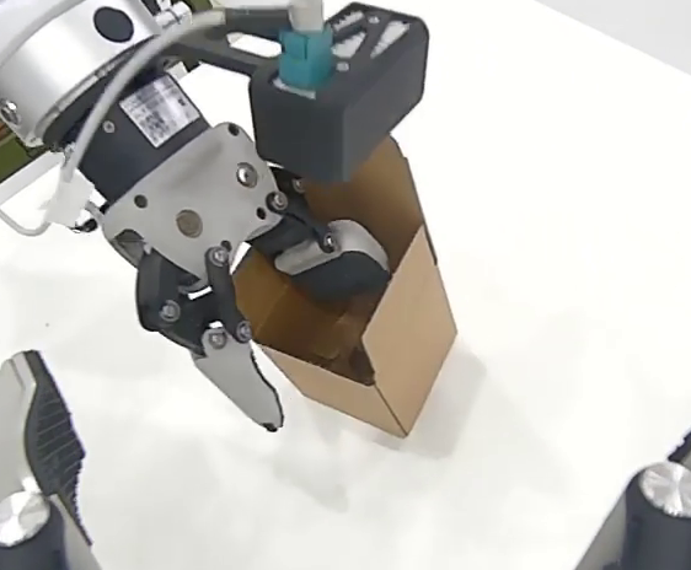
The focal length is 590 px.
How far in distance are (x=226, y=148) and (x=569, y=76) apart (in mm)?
360

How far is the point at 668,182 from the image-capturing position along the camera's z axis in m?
0.404

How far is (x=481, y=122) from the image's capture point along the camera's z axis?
1.602ft

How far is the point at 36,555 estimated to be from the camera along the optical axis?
0.077 metres

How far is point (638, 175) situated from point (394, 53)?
11.86 inches

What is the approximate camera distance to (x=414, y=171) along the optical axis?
47.9 centimetres

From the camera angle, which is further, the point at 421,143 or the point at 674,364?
the point at 421,143

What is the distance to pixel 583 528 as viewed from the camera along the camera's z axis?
0.303 m

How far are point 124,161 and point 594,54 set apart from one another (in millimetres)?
426

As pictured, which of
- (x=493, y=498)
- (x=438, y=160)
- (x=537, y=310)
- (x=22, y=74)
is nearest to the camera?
(x=22, y=74)

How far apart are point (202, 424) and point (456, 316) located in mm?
192

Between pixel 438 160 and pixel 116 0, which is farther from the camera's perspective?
pixel 438 160

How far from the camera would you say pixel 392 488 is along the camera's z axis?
0.348 metres

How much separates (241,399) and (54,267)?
0.354m

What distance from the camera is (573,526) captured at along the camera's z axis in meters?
0.305

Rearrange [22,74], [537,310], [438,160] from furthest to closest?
[438,160] → [537,310] → [22,74]

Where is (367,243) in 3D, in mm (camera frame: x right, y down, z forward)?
(9, -22, 298)

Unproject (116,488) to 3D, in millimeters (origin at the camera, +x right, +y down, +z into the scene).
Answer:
(-161, 140, 405)

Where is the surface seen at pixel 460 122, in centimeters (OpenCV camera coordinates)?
(9.4, -13.9, 49.4)

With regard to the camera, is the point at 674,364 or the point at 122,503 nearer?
the point at 674,364

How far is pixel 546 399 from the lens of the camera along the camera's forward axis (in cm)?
34.8

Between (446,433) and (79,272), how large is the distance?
0.357 metres

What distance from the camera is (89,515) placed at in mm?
400
